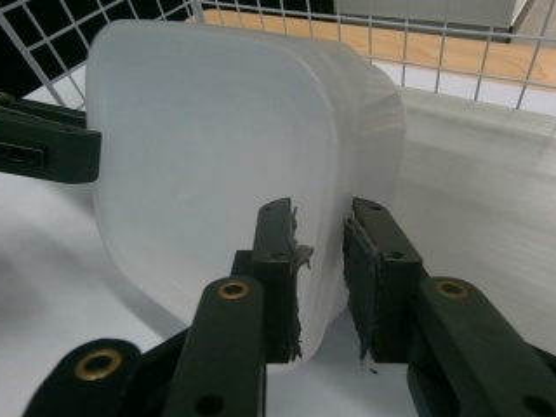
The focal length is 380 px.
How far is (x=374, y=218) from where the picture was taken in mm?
91

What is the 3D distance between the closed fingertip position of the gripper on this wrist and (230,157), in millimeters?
39

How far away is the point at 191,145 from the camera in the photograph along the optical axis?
141mm

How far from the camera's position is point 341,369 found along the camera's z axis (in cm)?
16.6

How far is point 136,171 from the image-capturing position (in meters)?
0.169

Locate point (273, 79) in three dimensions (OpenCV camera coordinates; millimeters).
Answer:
(-1, -34, 99)

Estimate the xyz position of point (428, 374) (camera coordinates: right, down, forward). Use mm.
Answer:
(28, 31, 69)

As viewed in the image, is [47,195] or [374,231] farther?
[47,195]

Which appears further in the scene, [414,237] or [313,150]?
[414,237]

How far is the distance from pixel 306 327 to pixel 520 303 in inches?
4.16

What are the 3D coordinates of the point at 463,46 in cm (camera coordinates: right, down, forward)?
(16.3, -14.3, 32.6)

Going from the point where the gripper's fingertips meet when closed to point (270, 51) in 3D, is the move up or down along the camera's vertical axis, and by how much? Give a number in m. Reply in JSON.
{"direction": "up", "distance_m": 0.047}

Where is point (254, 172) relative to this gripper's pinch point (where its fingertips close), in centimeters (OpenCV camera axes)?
(-1.9, -1.8, 0.7)

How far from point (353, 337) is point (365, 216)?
102 millimetres

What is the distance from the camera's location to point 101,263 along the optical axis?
23.6 cm

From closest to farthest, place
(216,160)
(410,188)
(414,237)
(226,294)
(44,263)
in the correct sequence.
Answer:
(226,294), (216,160), (414,237), (410,188), (44,263)

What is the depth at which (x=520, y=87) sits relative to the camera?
263mm

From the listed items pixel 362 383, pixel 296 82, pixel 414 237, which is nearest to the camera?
pixel 296 82

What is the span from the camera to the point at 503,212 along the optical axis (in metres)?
0.184

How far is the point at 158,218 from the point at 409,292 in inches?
4.84

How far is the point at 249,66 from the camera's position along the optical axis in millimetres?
104

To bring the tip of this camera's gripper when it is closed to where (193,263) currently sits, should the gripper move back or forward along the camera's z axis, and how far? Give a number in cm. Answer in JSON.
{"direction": "forward", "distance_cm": 5.2}

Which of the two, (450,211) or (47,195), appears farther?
(47,195)

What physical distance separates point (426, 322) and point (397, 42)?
34.5cm

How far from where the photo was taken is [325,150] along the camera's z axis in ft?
0.307

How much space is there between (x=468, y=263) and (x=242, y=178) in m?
0.114

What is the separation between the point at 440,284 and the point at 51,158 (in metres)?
0.162
